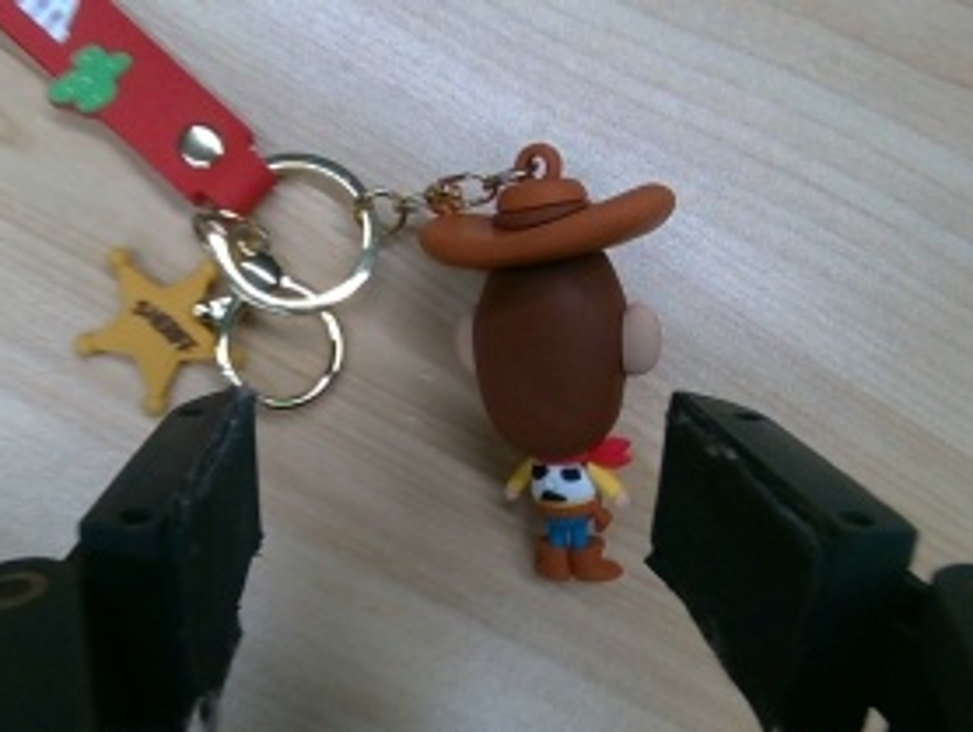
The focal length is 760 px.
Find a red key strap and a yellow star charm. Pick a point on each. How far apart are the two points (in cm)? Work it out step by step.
Red key strap: pixel (155, 106), depth ≈ 13.3 cm
Yellow star charm: pixel (155, 334), depth ≈ 13.8 cm
Gap across the image ≈ 4.0 cm
Depth gap = 13.8 - 13.3 = 0.5 cm
Straight-line distance = sqrt(gap across the image^2 + depth gap^2) = sqrt(4.0^2 + 0.5^2) = 4.0 cm
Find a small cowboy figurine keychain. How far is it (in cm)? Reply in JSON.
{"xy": [554, 341], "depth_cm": 12.0}
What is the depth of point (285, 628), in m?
0.146
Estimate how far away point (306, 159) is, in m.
0.140
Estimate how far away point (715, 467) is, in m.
0.088
